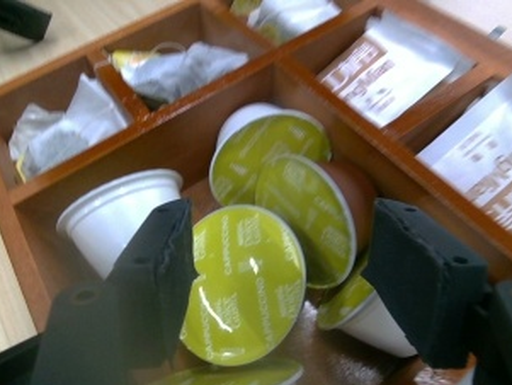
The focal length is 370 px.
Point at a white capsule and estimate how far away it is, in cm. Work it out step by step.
Position in the image: (119, 218)
Endpoints: (78, 250), (153, 169)
Apparent size = √((153 − 78)² + (250 − 169)²) = 110 px
Actual size ≈ 4.2 cm
Depth = focal length × actual size / apparent size = 370 × 4.2 / 110 = 14.1 cm
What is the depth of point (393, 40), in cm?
17.5
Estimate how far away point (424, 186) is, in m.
0.125
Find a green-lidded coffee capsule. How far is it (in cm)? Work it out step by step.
Position in the image: (244, 285)
Endpoints: (235, 366), (255, 207)
Apparent size = √((255 − 235)² + (366 − 207)²) = 160 px
Actual size ≈ 5.3 cm
Depth = focal length × actual size / apparent size = 370 × 5.3 / 160 = 12.3 cm
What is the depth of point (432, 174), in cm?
12.6
